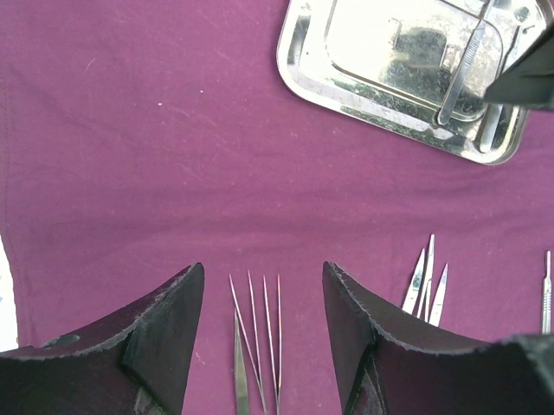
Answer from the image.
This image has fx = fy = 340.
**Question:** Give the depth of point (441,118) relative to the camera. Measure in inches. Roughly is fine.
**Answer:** 12 inches

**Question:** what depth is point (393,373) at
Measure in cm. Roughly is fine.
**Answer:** 6 centimetres

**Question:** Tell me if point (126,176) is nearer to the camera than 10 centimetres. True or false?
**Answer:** false

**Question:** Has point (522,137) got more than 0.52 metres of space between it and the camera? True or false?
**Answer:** false

